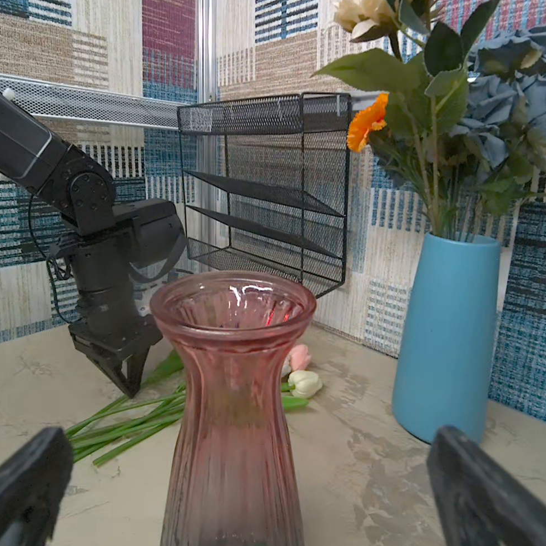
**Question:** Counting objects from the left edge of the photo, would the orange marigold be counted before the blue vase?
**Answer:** Yes.

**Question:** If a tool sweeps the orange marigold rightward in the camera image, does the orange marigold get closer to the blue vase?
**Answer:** Yes.

